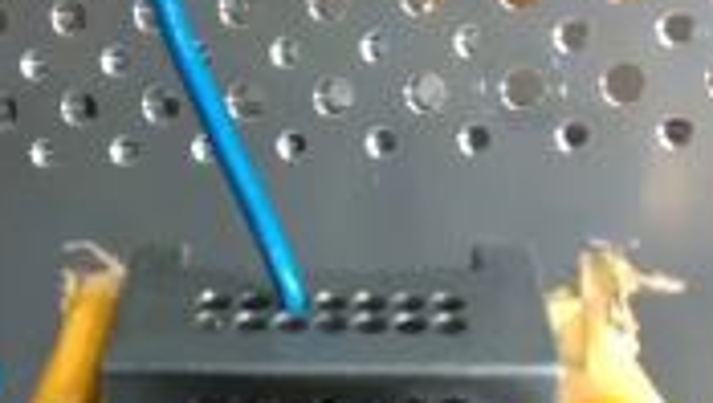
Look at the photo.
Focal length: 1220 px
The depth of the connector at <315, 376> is 4.4 in.
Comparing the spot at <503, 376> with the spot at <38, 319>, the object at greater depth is the spot at <38, 319>.
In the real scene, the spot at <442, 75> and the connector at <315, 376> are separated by 5.9 in, point to point.
